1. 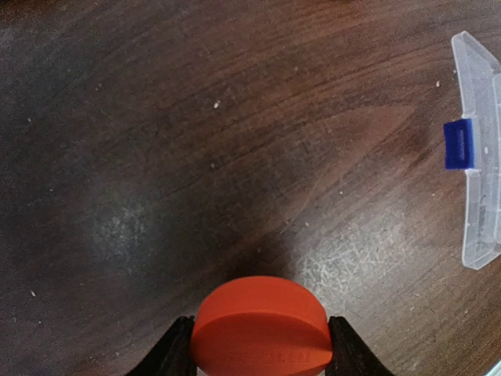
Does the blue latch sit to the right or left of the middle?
right
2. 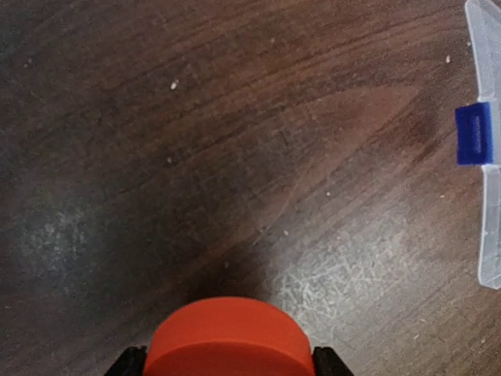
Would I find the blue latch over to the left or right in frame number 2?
right
